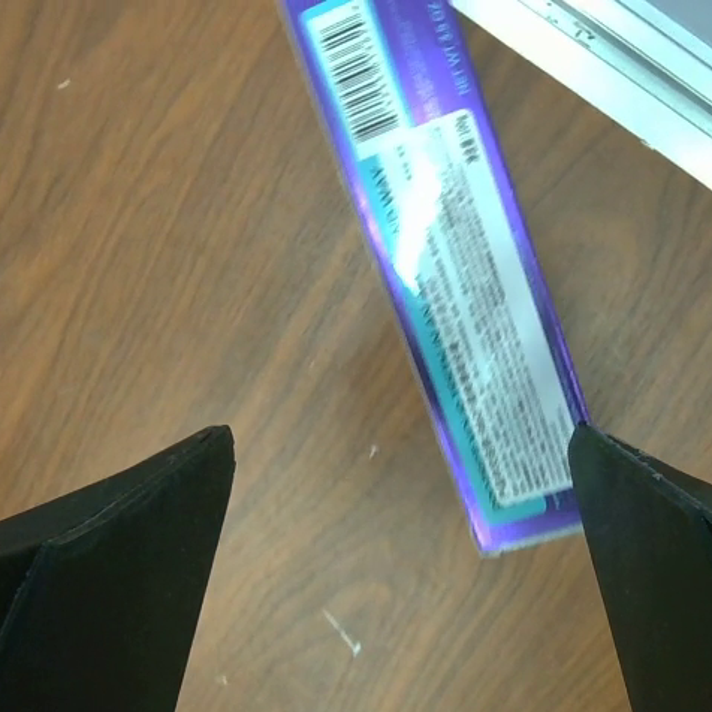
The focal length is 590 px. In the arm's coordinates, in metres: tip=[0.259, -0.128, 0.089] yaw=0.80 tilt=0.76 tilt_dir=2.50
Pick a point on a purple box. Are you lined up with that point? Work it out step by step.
Purple box: at (388, 66)
Spot straight below the gripper: (416, 408)
Gap right in the image ≈ -0.008 m
Gap up in the image ≈ 0.103 m
Image right, in the arm's axes = (cos(yaw), sin(yaw)) = (cos(0.80), sin(0.80)) = (0.697, 0.717)
Image up, in the arm's axes = (-sin(yaw), cos(yaw)) = (-0.717, 0.697)
Move = gap right × image right + gap up × image up = -0.008 × (0.697, 0.717) + 0.103 × (-0.717, 0.697) = (-0.079, 0.066) m
Target = tip + move = (0.259, -0.128) + (-0.079, 0.066) = (0.180, -0.062) m
Distance to move = √((-0.079)² + 0.066²) = 0.103 m
Lined up (within 0.02 m)? 0.103 ≥ 0.02, so no
